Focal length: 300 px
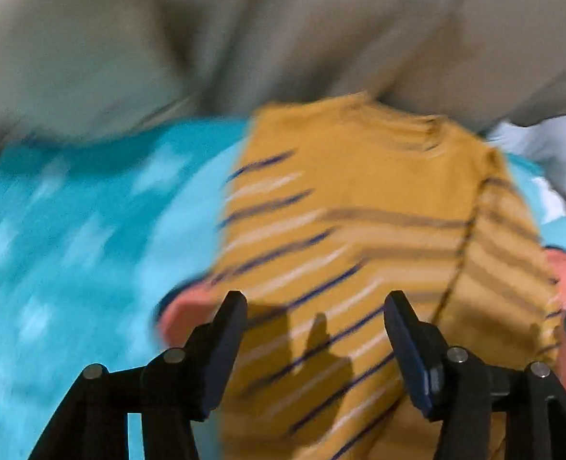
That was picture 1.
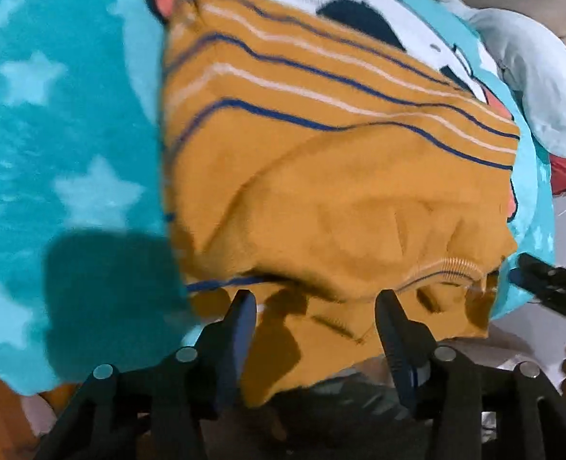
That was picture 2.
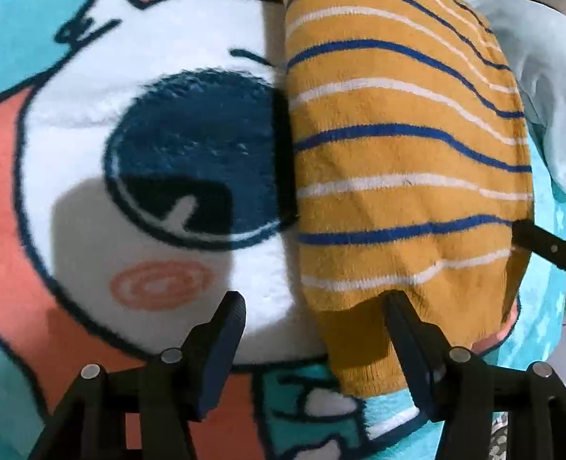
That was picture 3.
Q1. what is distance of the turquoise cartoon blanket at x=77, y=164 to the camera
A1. 0.103 m.

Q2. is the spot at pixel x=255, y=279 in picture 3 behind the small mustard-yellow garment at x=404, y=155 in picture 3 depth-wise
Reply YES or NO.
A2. YES.

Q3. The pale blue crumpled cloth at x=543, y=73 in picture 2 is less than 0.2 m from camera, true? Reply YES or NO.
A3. NO.

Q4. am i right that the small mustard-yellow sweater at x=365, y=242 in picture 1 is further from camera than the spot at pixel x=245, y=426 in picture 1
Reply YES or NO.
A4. YES.

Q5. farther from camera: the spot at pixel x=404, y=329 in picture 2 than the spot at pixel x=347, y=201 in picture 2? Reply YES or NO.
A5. NO.

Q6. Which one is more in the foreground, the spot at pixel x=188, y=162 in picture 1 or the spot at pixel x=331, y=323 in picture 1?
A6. The spot at pixel x=331, y=323 in picture 1.

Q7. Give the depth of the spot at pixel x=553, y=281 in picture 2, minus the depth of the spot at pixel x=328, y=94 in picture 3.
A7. 0.150 m.

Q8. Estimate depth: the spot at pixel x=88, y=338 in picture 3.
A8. 0.101 m.

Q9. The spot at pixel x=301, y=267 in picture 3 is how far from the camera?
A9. 0.129 m.

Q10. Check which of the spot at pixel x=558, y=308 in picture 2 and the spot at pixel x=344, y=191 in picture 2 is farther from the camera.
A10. The spot at pixel x=558, y=308 in picture 2.

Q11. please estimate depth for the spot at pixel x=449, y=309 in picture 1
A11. 0.246 m.

